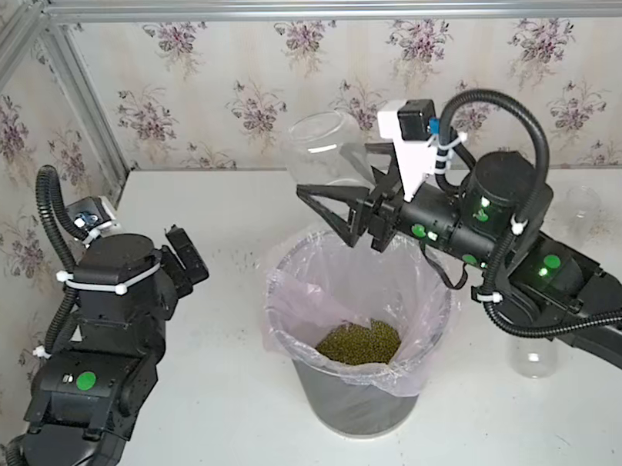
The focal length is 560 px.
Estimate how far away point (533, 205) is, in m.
0.47
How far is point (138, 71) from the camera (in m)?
1.08
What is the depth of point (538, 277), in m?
0.51
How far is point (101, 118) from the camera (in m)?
1.14
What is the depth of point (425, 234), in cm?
55.4
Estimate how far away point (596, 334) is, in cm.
48.7
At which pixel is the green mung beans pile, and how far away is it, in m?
(372, 341), 0.925 m
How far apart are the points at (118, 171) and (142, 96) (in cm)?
20.0
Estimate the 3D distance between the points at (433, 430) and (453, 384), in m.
0.09
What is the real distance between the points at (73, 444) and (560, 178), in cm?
107.4
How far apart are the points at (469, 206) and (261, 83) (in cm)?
73.9
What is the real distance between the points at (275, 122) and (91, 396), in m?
0.81
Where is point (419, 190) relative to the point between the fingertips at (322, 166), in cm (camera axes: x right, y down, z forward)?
10.0, 2.8, -4.4
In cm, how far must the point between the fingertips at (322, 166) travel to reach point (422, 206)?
12.2
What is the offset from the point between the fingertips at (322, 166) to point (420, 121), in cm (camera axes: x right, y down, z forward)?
9.7, -3.0, -9.9
